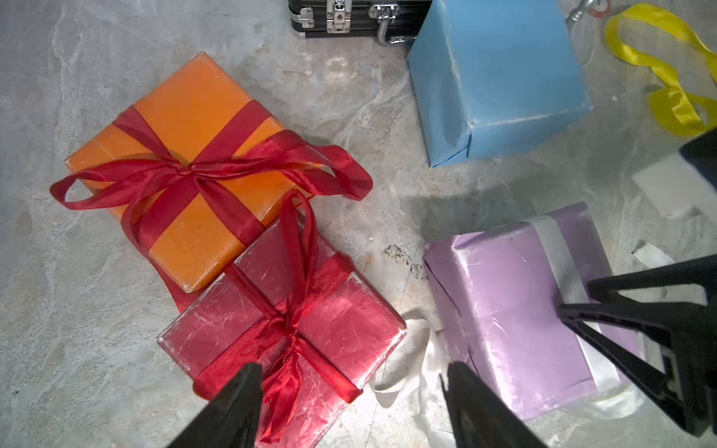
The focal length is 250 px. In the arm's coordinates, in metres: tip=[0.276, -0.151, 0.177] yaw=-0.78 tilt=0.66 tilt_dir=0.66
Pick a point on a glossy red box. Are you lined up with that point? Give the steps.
Glossy red box: at (340, 336)
Spot straight below the gripper: (341, 325)
Offset right in the picture ≈ 0.000 m
Offset up in the picture ≈ -0.007 m
Picture right, in the arm's axes = (cos(yaw), sin(yaw)) = (cos(-0.78), sin(-0.78)) = (0.711, -0.703)
Picture up, in the arm's axes = (-sin(yaw), cos(yaw)) = (0.703, 0.711)
Move = offset right × picture right + offset up × picture up = 0.000 × (0.711, -0.703) + (-0.007) × (0.703, 0.711) = (-0.005, -0.005) m
New position = tip + move = (0.276, -0.151) + (-0.005, -0.005) = (0.271, -0.156) m
Length of the move = √((-0.005)² + (-0.005)²) = 0.007 m
Lined up (within 0.02 m)? 0.007 < 0.02, so yes
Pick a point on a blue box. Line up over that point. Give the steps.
Blue box: at (497, 77)
Spot straight below the gripper: (341, 325)
Offset right in the picture ≈ 0.142 m
Offset up in the picture ≈ 0.202 m
Picture right, in the arm's axes = (cos(yaw), sin(yaw)) = (cos(-0.78), sin(-0.78)) = (0.711, -0.703)
Picture up, in the arm's axes = (-sin(yaw), cos(yaw)) = (0.703, 0.711)
Move = offset right × picture right + offset up × picture up = 0.142 × (0.711, -0.703) + 0.202 × (0.703, 0.711) = (0.243, 0.044) m
New position = tip + move = (0.276, -0.151) + (0.243, 0.044) = (0.519, -0.107) m
Length of the move = √(0.243² + 0.044²) = 0.247 m
Lined up before the move (within 0.02 m)? 0.247 ≥ 0.02, so no
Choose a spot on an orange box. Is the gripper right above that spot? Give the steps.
Orange box: at (202, 92)
Spot straight below the gripper: (341, 325)
Offset right in the picture ≈ -0.114 m
Offset up in the picture ≈ 0.172 m
Picture right, in the arm's axes = (cos(yaw), sin(yaw)) = (cos(-0.78), sin(-0.78)) = (0.711, -0.703)
Picture up, in the arm's axes = (-sin(yaw), cos(yaw)) = (0.703, 0.711)
Move = offset right × picture right + offset up × picture up = -0.114 × (0.711, -0.703) + 0.172 × (0.703, 0.711) = (0.040, 0.202) m
New position = tip + move = (0.276, -0.151) + (0.040, 0.202) = (0.316, 0.051) m
Length of the move = √(0.040² + 0.202²) = 0.206 m
Lined up (within 0.02 m)? 0.206 ≥ 0.02, so no
